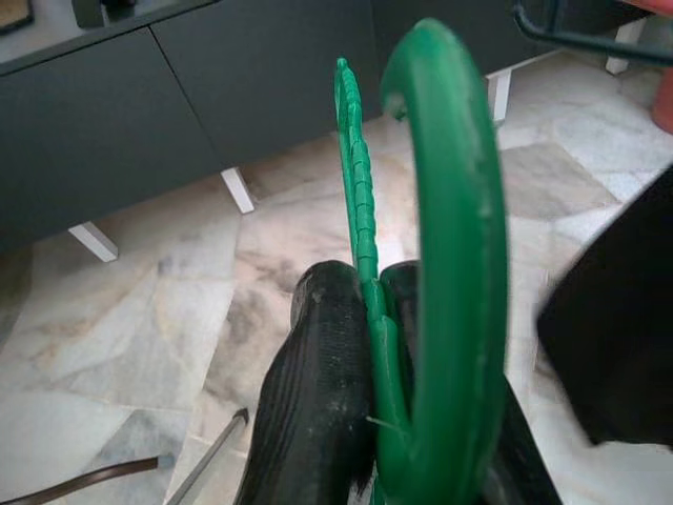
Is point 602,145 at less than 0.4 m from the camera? no
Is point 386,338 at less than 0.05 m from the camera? no
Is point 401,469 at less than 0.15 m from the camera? yes
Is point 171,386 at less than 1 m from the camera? yes
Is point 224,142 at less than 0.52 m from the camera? no
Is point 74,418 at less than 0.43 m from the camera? no
